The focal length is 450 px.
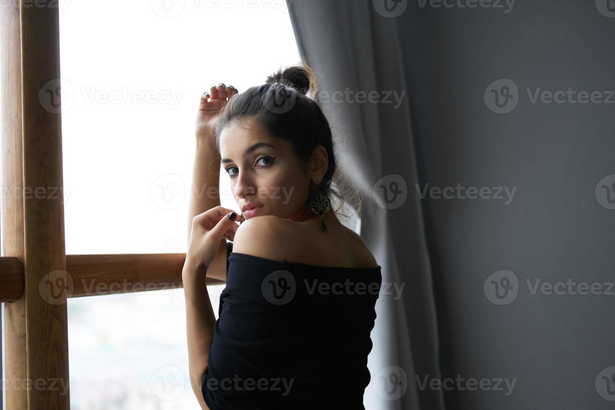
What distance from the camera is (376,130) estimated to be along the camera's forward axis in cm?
162

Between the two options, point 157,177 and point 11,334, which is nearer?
point 11,334

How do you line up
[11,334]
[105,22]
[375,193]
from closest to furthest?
1. [11,334]
2. [105,22]
3. [375,193]

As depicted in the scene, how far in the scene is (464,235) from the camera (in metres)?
1.82

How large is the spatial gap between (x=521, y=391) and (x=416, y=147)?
1016mm

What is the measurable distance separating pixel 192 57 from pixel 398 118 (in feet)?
2.60

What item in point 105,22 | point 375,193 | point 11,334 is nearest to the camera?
point 11,334

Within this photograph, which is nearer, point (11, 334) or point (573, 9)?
point (11, 334)

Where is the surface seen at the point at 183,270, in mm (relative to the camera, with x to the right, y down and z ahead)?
(-295, 156, 1071)

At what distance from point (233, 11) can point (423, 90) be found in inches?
33.6

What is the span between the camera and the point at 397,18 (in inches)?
74.1

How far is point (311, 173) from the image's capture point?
115cm

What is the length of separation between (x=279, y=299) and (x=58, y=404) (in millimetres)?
455

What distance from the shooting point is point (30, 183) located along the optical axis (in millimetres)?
851

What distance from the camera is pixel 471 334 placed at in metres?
1.78

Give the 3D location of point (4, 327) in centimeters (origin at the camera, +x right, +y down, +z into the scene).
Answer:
(-58, 24, 87)

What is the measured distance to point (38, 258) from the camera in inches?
33.2

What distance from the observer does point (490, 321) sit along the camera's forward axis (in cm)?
175

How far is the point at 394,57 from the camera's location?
1.77 meters

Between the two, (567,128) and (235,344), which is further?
(567,128)

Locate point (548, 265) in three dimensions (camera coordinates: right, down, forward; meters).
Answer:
(0.89, 0.22, 1.67)

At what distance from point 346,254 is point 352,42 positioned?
2.79 ft
